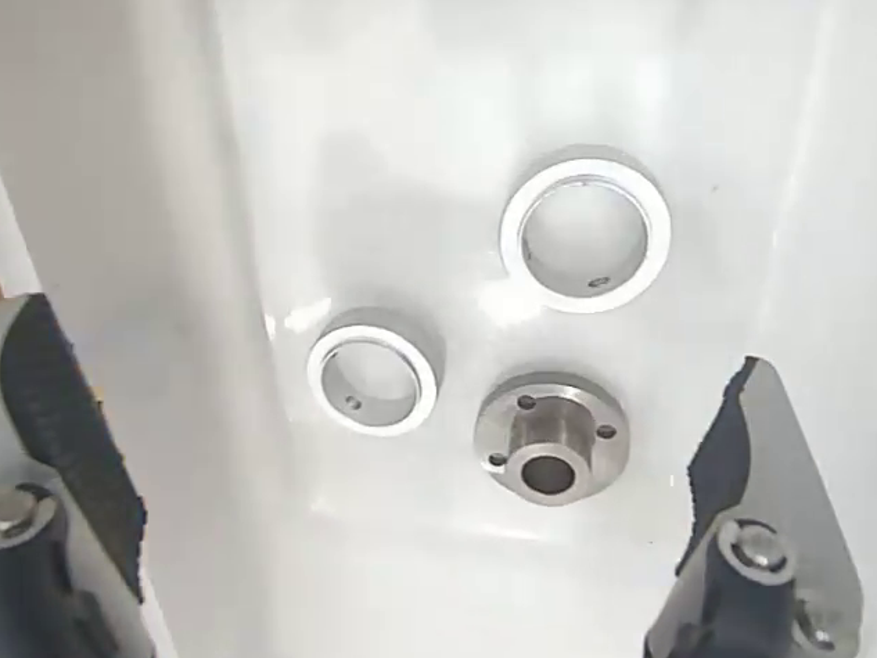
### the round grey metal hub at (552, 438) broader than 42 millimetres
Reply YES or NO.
YES

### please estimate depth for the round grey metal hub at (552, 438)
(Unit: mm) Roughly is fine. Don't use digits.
Two hundred twenty-six millimetres

